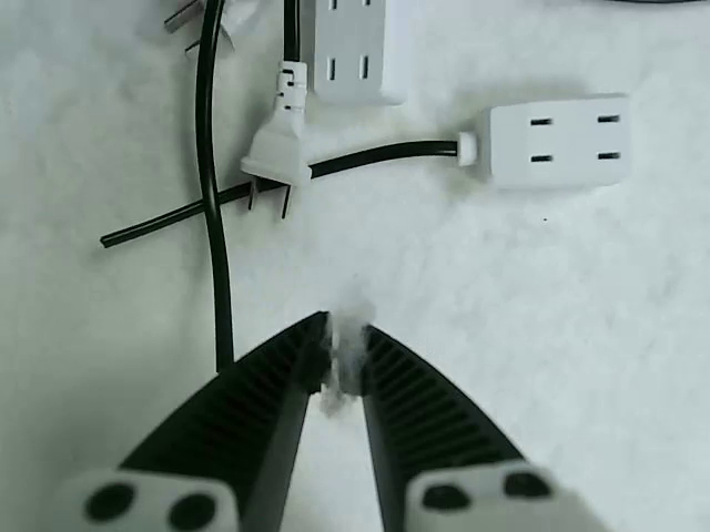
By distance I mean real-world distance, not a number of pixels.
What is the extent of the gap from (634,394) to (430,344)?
0.258 ft

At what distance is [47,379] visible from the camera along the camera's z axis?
0.624ft

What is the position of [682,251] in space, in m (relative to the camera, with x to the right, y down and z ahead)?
(0.117, -0.006, 0.185)

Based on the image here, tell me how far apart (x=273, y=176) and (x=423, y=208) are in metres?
0.056

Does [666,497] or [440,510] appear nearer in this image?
[440,510]

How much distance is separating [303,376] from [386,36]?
10.6cm

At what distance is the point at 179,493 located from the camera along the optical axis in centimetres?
7.3

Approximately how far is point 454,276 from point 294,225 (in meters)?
0.063

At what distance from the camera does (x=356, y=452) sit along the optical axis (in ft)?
0.628

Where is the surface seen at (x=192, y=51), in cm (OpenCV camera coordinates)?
(-6.2, -7.8, 18.2)

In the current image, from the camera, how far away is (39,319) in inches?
7.42

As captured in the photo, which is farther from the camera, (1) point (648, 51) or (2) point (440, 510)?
(1) point (648, 51)

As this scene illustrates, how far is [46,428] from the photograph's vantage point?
0.628 feet

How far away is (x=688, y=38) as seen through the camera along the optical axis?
180 millimetres

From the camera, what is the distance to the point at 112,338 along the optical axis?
189mm

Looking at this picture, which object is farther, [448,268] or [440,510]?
[448,268]

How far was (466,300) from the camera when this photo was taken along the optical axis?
187 millimetres

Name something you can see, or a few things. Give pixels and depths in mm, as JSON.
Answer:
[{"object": "loose two-prong plug", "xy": [279, 155], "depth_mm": 167}]
